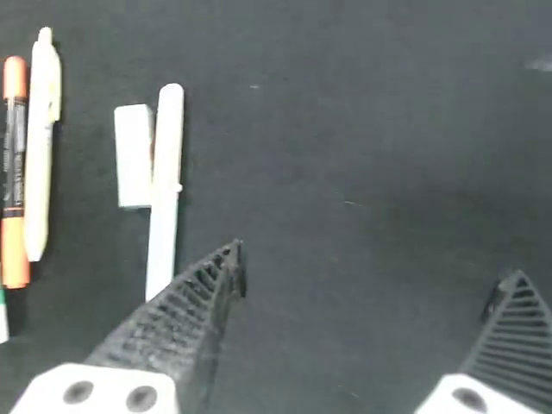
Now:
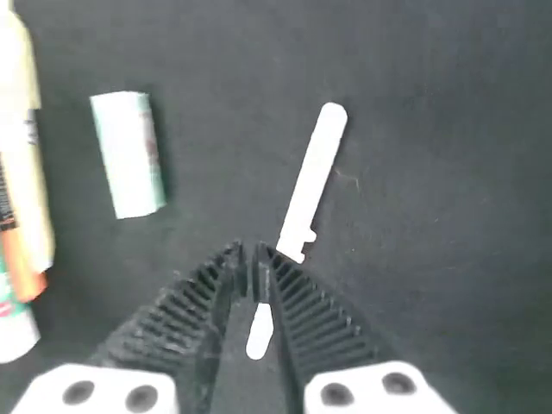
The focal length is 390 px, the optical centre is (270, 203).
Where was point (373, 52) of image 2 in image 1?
[325, 91]
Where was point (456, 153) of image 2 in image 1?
[396, 165]
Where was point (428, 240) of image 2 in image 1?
[382, 241]
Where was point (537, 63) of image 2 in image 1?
[447, 99]
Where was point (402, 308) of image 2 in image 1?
[365, 311]
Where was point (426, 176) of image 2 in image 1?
[374, 184]
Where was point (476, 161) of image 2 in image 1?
[412, 172]
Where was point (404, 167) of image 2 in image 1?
[355, 177]
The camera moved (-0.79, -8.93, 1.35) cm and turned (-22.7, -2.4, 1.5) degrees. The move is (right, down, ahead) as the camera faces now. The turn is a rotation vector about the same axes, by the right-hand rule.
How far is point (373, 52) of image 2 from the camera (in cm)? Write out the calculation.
Same point in image 1: (325, 91)
Lens distortion: small
With the camera's turn undone = (325, 91) rotated by (22.7, 2.4, -1.5) degrees = (351, -114)
Parallax in y = -114 − 52 = -166 px
Pixels from centre = -114 − 203 = -317 px
Depth = (focal length × move down − pixels from centre × move ahead) ÷ parallax = (390 × (-8.93) − (-317) × 1.35) ÷ (-166) = (-3482.7 − (-427.95)) ÷ (-166) = -3054.75 ÷ (-166) = 18.4 cm
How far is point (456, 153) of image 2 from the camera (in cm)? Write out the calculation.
Same point in image 1: (396, 165)
Lens distortion: small
With the camera's turn undone = (396, 165) rotated by (22.7, 2.4, -1.5) degrees = (429, -13)
Parallax in y = -13 − 153 = -166 px
Pixels from centre = -13 − 203 = -216 px
Depth = (focal length × move down − pixels from centre × move ahead) ÷ parallax = (390 × (-8.93) − (-216) × 1.35) ÷ (-166) = (-3482.7 − (-291.6)) ÷ (-166) = -3191.1 ÷ (-166) = 19.2 cm
